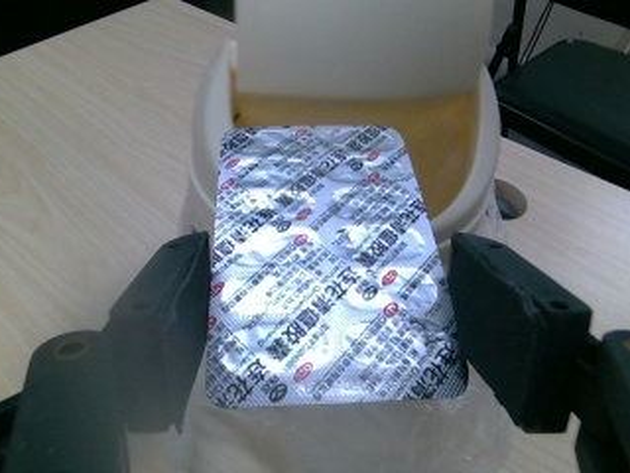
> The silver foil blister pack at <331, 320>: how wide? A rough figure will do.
Something like 0.05 m.
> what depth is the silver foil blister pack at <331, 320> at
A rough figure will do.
The silver foil blister pack at <331, 320> sits about 0.08 m away.
